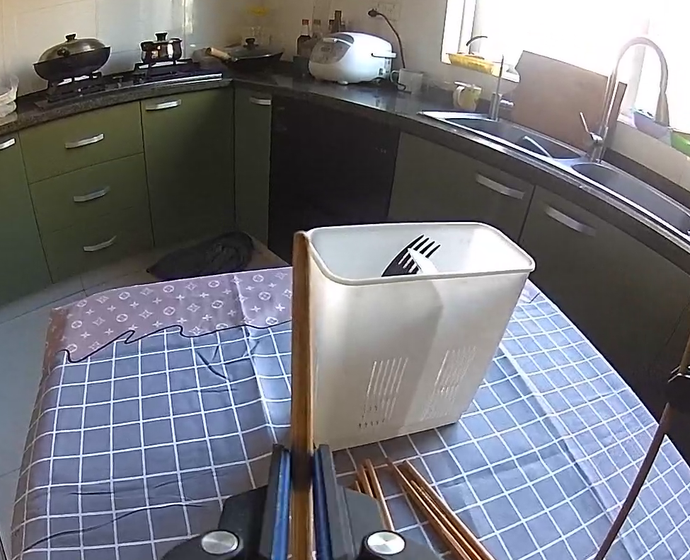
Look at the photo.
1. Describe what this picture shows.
A gripper holds a wooden stick upright over a table with a checked cloth, next to a white plastic container with a fork in it, in a kitchen with green cabinets.
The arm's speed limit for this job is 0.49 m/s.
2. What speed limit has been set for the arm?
0.49 m/s
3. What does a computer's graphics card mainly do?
It processes and produces the images shown on the screen.
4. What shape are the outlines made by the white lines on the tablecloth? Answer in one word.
Squares
5. What's the camera's distance to the light wooden chopstick at (302,383)?
Around 0.127 m.
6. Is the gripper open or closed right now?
The gripper is closed around a wooden stick.
7. distance camera the black fork at (412,252)
0.255 m or so.
8. Range to point (177,229)?
Roughly 1.811 m from the viewpoint.
9. Depth reading at the white grid at (161,413)?
I'd say 0.321 m.
